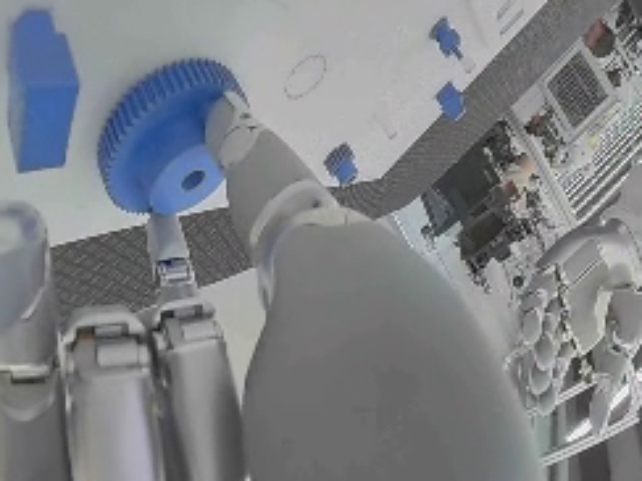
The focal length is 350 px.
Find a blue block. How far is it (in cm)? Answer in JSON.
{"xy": [43, 77], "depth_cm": 5.8}
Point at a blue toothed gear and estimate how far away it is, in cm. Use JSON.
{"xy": [151, 151], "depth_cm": 11.6}
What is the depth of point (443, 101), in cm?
27.6
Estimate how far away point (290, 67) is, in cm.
14.7
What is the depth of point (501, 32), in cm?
22.4
